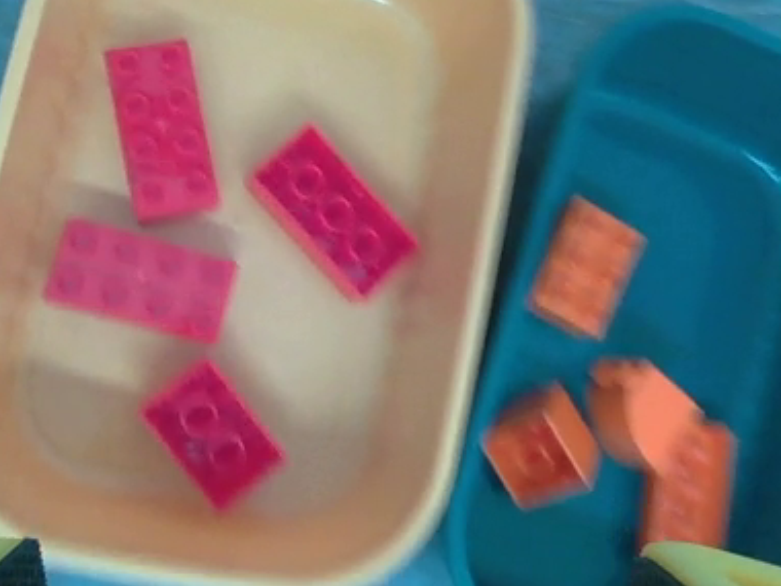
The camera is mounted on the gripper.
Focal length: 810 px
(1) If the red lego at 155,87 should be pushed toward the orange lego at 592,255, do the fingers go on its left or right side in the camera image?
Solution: Left.
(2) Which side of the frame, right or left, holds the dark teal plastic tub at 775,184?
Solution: Right.
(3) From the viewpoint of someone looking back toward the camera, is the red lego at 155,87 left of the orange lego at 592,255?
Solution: No.
